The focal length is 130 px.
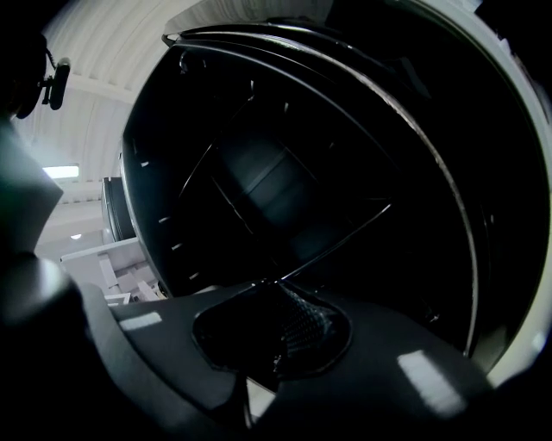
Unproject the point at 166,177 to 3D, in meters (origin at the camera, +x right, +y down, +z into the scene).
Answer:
(-0.316, -0.114, 0.298)

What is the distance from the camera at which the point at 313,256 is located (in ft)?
1.286

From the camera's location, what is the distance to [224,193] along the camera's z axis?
0.463 m

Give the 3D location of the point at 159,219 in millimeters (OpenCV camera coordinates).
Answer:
(-253, 6, 227)

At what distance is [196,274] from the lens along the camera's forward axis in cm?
22.4

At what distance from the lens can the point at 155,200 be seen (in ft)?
0.786

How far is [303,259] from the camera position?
404 millimetres

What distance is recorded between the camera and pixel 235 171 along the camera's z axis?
0.442 m

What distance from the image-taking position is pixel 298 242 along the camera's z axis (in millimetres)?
403

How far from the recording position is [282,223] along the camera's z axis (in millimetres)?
413

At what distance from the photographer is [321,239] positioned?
0.379 metres
